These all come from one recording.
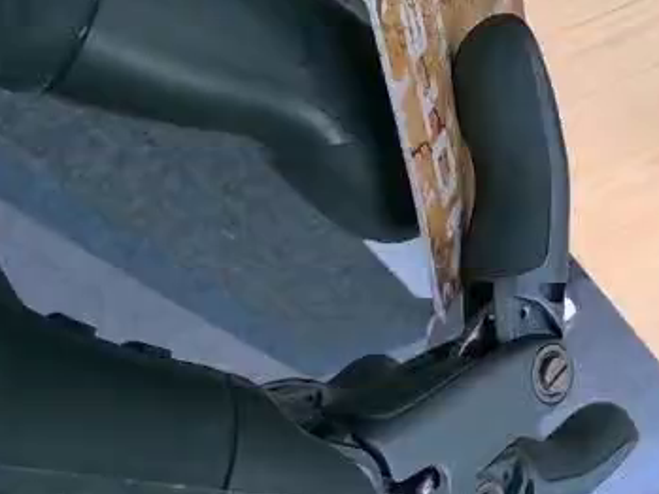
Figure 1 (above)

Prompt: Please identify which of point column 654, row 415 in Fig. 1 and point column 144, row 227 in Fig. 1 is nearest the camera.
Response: The nearer one is point column 144, row 227 in Fig. 1.

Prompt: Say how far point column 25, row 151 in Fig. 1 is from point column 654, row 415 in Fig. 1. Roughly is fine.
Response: 6ft

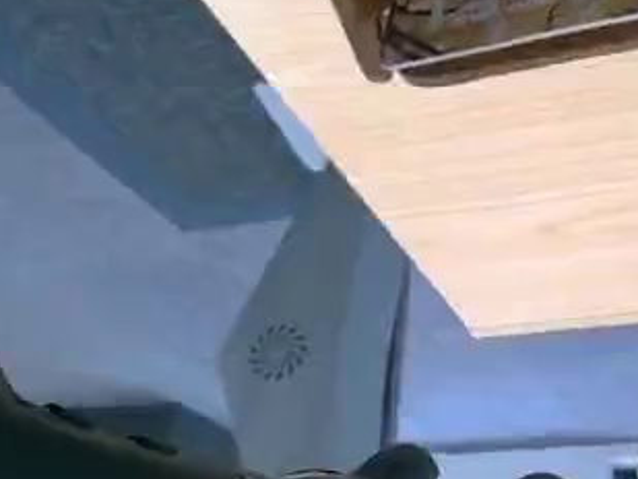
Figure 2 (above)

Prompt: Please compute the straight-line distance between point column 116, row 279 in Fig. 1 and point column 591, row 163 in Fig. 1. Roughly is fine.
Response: It's about 5ft.

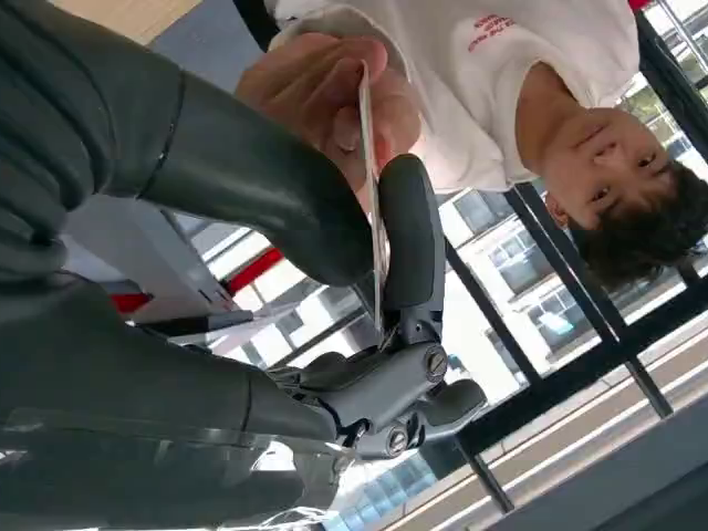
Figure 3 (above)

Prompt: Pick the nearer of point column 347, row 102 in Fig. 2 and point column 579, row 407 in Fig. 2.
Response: Should be point column 347, row 102 in Fig. 2.

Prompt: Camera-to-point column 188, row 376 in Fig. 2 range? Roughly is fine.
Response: Estimated at 10ft.

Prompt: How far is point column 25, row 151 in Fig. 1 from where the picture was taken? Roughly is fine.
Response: It's roughly 5ft from the lens.

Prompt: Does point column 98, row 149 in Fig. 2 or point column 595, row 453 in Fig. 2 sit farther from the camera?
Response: Point column 595, row 453 in Fig. 2.

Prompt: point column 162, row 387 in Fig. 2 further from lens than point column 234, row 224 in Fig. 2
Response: Yes

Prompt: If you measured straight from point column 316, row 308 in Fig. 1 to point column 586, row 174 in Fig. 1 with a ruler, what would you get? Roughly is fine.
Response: Roughly 5ft.

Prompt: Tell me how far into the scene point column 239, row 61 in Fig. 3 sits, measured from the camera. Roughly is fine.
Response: Around 7ft.

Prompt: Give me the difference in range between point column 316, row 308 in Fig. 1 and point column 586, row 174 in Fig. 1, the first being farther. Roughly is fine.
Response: Close to 5ft.

